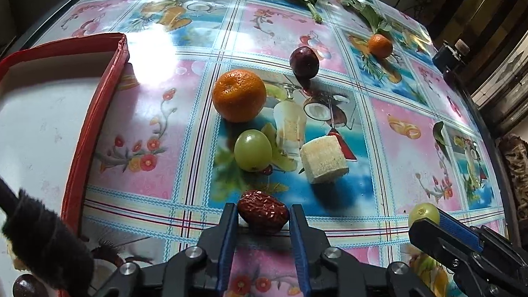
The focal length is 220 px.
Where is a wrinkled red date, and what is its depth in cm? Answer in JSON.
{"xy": [263, 211], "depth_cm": 11.4}
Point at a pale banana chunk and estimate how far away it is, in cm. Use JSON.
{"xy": [323, 160], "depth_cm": 13.5}
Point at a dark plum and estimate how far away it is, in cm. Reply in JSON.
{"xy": [304, 62], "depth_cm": 18.4}
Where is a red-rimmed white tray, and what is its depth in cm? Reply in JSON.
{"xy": [95, 110], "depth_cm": 10.8}
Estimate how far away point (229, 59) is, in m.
0.193
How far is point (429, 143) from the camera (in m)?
0.210
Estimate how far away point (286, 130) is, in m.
0.168
